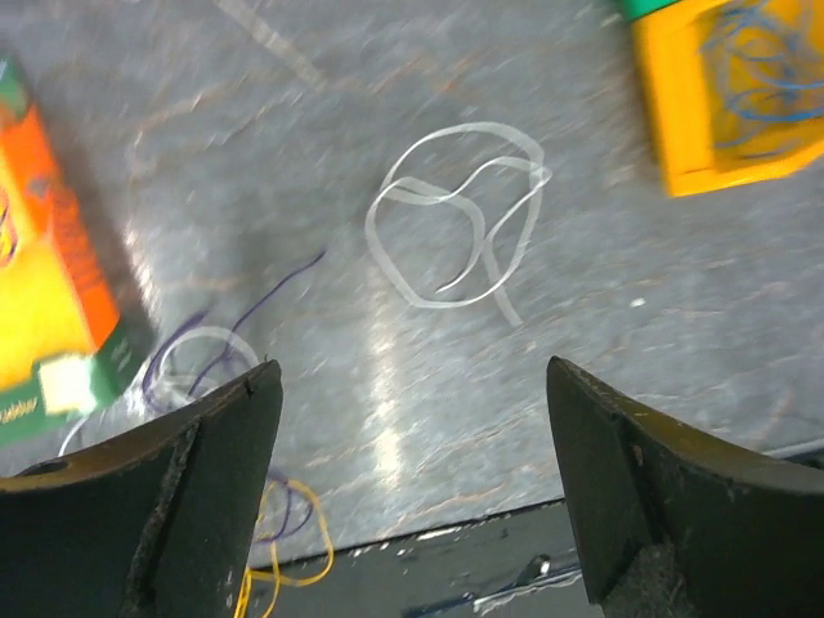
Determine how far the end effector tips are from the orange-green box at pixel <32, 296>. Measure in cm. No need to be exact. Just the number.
16
